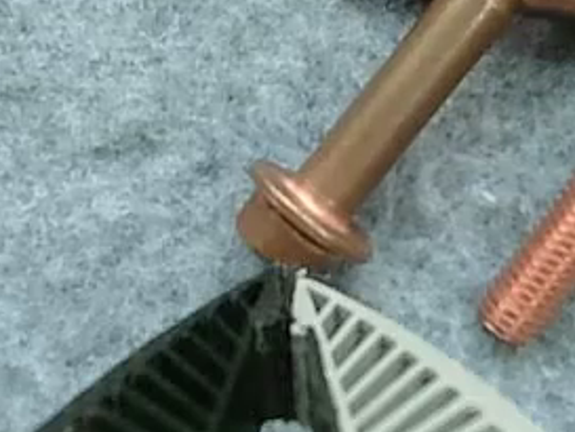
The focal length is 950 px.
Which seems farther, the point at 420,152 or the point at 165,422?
the point at 420,152

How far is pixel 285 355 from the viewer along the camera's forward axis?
0.398ft

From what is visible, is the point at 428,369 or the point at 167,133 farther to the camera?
the point at 167,133

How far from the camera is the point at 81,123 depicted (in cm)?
14.5

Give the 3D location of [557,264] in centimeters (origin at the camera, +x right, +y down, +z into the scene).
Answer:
(3.6, 0.6, 12.6)

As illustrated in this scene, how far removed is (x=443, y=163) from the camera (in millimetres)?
137

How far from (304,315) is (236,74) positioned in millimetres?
41

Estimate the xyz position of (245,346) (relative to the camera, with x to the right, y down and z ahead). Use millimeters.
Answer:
(-5, 16, 115)

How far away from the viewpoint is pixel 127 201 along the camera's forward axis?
144 millimetres

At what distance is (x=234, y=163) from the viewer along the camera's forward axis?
142 millimetres

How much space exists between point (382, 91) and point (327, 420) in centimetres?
4.5

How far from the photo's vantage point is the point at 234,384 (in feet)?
0.361

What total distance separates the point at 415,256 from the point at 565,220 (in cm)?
2.3

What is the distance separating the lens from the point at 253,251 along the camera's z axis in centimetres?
14.1

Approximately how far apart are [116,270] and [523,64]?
6.8 cm

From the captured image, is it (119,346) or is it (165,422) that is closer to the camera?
(165,422)

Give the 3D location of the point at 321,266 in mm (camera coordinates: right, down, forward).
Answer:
(5, 7, 129)

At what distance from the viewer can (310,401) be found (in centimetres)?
11.6

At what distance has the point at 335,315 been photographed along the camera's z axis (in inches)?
4.73

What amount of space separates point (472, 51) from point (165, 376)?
0.189 feet
